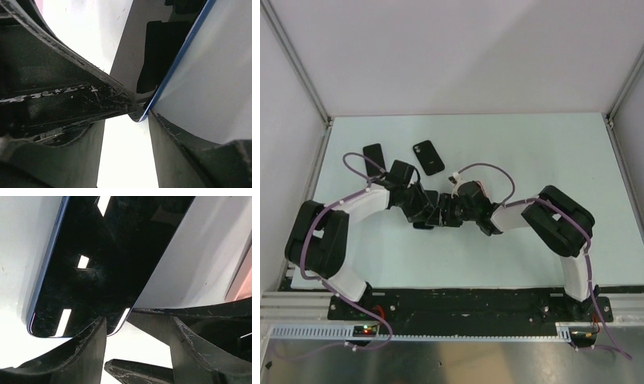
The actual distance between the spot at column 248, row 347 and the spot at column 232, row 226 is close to 10 centimetres.
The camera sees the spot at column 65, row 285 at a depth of 14 centimetres.
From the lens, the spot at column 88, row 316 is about 16 centimetres away.
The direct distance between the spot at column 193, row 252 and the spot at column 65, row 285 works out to 10 centimetres.
